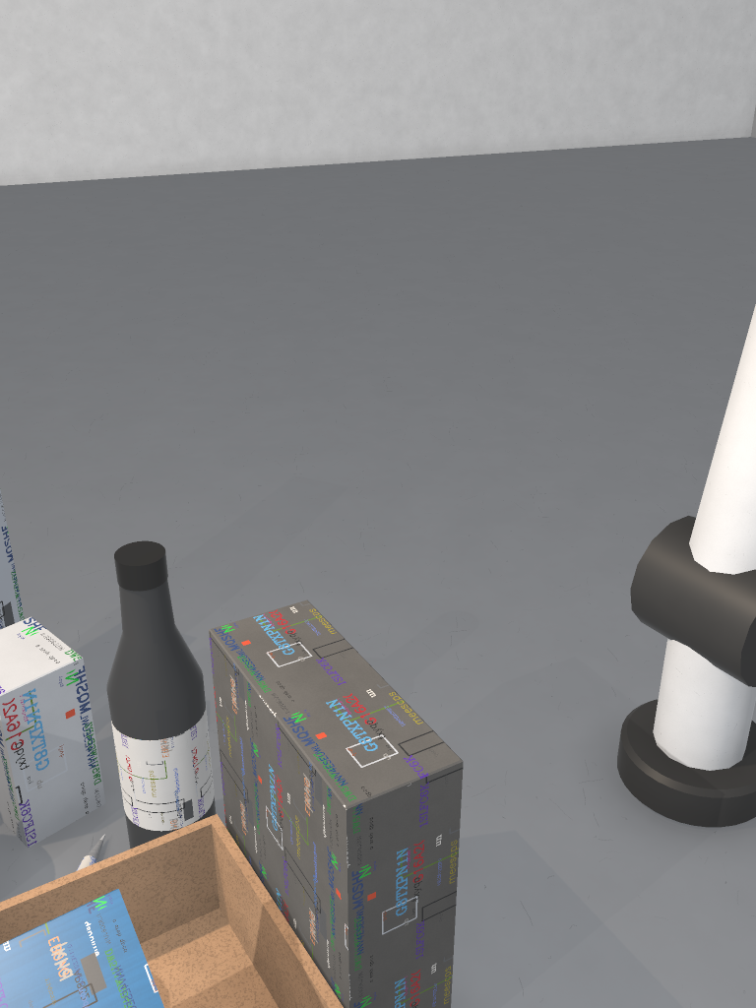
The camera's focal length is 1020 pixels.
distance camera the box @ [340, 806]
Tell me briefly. Around 45.6 cm.
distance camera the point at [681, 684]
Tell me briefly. Around 70.7 cm.
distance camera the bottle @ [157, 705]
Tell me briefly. Around 62.1 cm.
